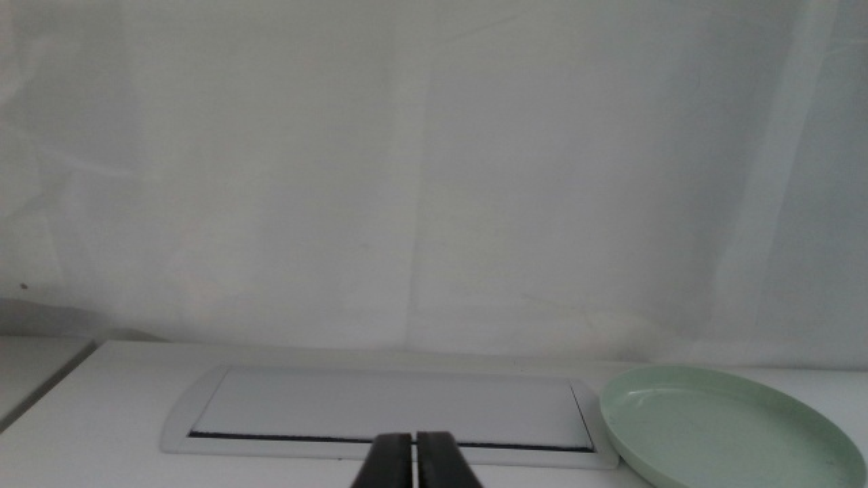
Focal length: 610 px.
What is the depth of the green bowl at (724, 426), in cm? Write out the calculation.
Actual size ≈ 16.7 cm
Edges: (606, 427), (837, 427)
Apparent size = 837 - 606 = 231 px
Distance from the camera = focal length × actual size / apparent size = 610 × 16.7 / 231 = 44.1 cm
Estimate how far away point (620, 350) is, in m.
0.58
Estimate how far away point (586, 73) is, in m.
0.48
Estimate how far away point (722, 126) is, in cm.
50.3
